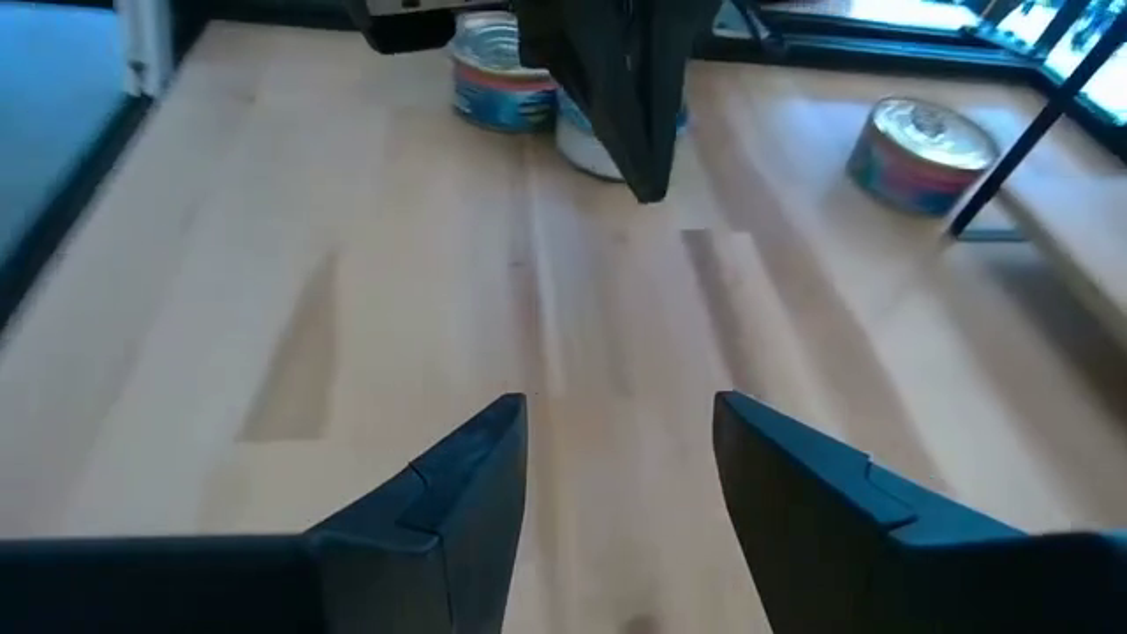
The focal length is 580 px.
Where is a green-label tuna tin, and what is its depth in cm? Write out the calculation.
Location: (925, 150)
Edge pixels: (865, 128), (972, 182)
Span in the image = sqrt((972 - 865)^2 + (182 - 128)^2) = 120 px
Real span: about 7.4 cm
Distance from the camera = focal length * real span / span in the image = 580 * 7.4 / 120 = 35.8 cm
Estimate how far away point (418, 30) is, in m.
0.219
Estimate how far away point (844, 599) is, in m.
0.065
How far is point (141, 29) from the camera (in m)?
0.344
